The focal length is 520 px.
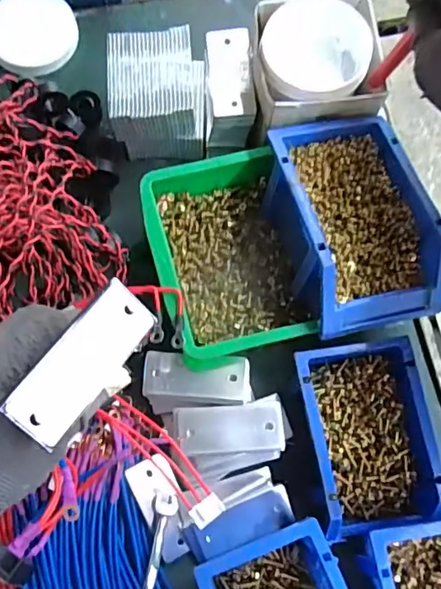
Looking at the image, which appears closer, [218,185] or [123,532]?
[123,532]

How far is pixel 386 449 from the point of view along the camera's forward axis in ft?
1.467

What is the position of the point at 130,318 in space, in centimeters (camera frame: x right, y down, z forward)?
(-4.5, 1.3, 25.5)

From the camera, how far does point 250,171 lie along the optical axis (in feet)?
1.720

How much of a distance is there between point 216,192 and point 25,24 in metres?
0.305

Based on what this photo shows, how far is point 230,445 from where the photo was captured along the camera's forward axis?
0.453 meters

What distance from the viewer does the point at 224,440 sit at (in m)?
0.452

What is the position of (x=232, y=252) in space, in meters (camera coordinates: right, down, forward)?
(0.011, -0.040, 0.521)

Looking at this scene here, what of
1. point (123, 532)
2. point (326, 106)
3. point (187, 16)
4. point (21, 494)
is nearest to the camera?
point (21, 494)

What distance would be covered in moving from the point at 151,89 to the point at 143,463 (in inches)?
13.62

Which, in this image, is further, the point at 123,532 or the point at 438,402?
the point at 438,402

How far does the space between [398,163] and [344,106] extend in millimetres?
68

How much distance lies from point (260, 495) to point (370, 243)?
244mm

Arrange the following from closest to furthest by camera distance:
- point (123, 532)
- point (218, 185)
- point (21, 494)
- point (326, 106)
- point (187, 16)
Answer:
point (21, 494), point (123, 532), point (326, 106), point (218, 185), point (187, 16)

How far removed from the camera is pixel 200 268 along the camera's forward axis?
0.510 metres

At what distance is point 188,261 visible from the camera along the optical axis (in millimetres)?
508

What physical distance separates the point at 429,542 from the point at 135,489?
0.260 m

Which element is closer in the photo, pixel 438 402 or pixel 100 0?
pixel 438 402

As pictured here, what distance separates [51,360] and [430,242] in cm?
34.1

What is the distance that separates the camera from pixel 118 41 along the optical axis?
52.0 cm

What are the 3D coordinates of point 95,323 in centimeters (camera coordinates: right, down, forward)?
(-6.0, 1.4, 24.4)

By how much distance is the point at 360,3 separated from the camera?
51.2 cm

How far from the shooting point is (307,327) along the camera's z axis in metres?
0.454
